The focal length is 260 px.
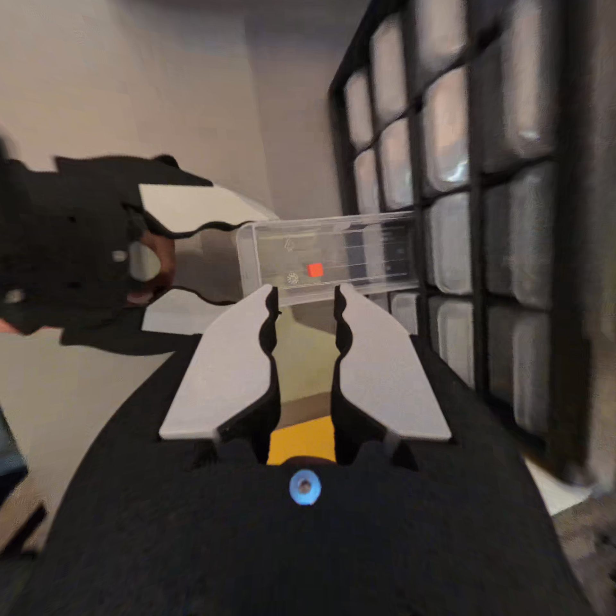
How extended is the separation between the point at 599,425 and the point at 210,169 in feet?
0.990

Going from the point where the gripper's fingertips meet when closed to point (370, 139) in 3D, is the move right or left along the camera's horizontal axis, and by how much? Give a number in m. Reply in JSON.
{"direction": "right", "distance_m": 0.053}

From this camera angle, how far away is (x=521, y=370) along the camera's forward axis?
0.383 ft

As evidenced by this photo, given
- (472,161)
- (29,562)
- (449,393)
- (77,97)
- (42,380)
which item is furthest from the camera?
(29,562)

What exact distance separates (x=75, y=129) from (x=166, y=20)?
12.0 centimetres

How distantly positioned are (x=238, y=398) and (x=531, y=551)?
0.065 metres

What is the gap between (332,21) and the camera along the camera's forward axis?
0.819ft

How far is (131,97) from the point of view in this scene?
22.1 centimetres

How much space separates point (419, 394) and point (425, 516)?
0.102ft

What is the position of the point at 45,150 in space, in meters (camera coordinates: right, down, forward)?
(-0.216, -0.130, 0.212)

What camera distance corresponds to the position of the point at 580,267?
8.9 cm

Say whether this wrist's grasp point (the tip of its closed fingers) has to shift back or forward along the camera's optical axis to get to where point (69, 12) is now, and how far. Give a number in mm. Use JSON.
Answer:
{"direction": "forward", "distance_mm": 61}

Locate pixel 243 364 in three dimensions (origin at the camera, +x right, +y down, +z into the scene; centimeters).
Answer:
(-2.0, 1.8, 8.0)

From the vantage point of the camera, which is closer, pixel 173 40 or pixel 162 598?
pixel 162 598

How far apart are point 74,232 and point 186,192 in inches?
2.29

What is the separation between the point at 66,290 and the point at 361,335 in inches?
5.33

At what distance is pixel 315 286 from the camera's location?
0.622ft

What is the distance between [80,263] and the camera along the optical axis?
123 millimetres

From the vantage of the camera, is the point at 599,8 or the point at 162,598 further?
the point at 599,8

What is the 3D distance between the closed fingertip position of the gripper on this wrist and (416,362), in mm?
76

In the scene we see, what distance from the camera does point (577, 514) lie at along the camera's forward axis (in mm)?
1609

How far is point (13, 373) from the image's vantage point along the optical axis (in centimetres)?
23.1

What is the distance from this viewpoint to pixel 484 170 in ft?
0.426

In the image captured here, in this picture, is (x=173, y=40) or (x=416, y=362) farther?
(x=173, y=40)

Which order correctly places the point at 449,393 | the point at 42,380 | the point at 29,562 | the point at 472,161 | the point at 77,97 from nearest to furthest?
1. the point at 449,393
2. the point at 472,161
3. the point at 77,97
4. the point at 42,380
5. the point at 29,562

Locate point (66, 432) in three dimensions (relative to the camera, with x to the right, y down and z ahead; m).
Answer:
(-0.232, 0.120, 0.249)

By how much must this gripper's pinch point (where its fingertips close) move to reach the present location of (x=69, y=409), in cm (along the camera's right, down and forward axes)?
(-22.6, 10.6, 10.3)
